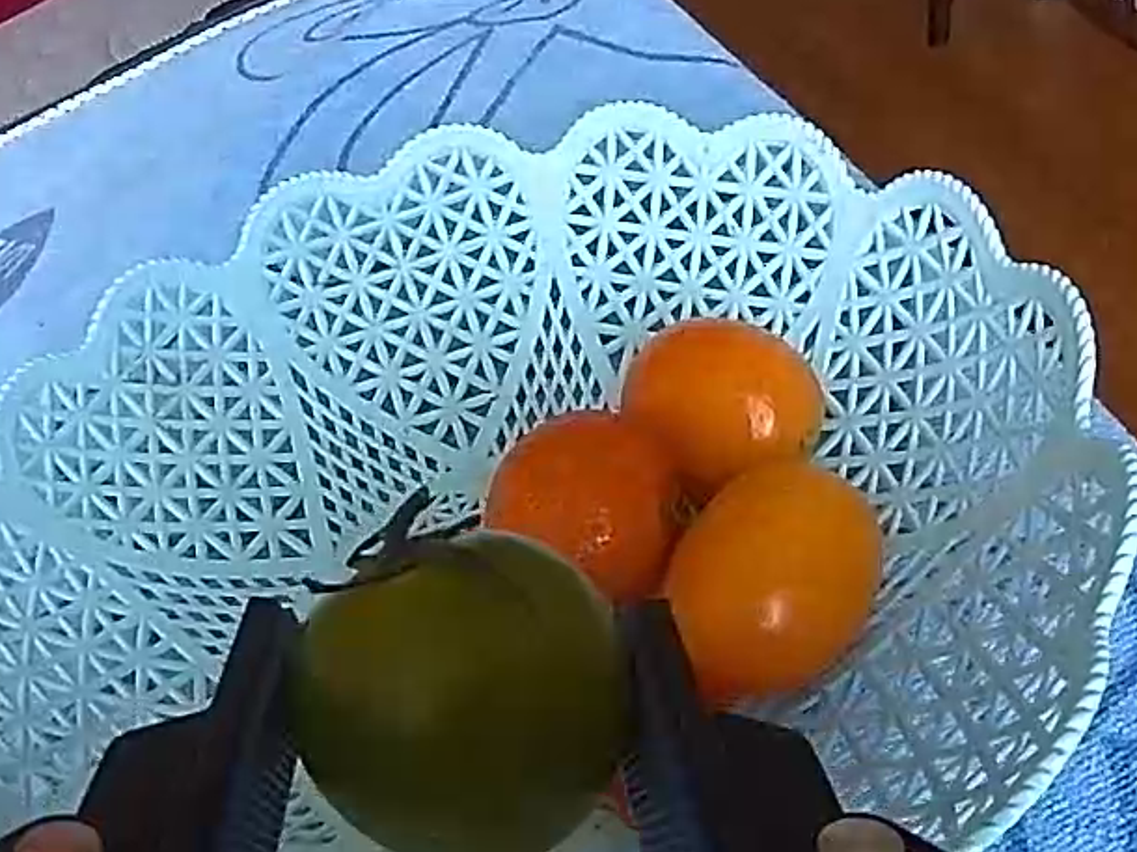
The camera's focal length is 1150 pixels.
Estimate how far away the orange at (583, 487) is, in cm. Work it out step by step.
True size ~ 3.4 cm
Opposite edges: (513, 445), (673, 542)
Size in pixels = sqrt((673 - 513)**2 + (542 - 445)**2) = 187 px
Distance from the camera = focal length * true size / size in pixels = 1150 * 3.4 / 187 = 20.9 cm
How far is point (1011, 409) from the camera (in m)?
0.183
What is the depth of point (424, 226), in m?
0.275
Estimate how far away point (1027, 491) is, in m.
0.171
